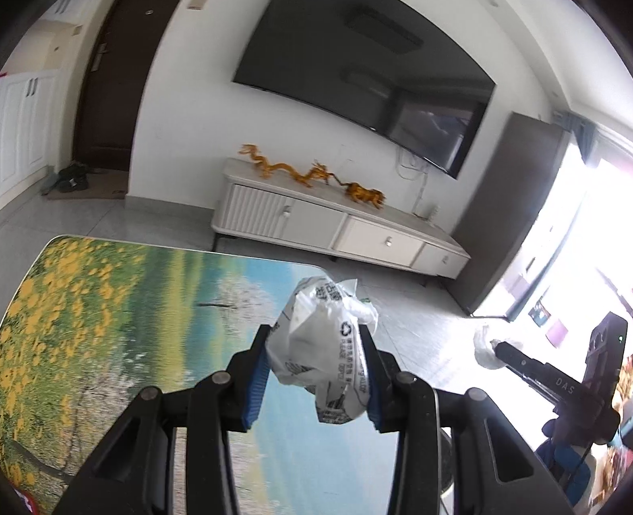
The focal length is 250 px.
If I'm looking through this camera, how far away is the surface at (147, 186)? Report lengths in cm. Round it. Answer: 115 centimetres.
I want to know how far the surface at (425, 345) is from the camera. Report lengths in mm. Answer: 1195 millimetres.
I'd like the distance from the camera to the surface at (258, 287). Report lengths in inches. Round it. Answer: 16 inches.
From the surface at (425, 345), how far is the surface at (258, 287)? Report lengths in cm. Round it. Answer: 114 centimetres.
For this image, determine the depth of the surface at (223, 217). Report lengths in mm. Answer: 1086 millimetres.
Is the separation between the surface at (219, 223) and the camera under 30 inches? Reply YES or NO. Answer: NO.
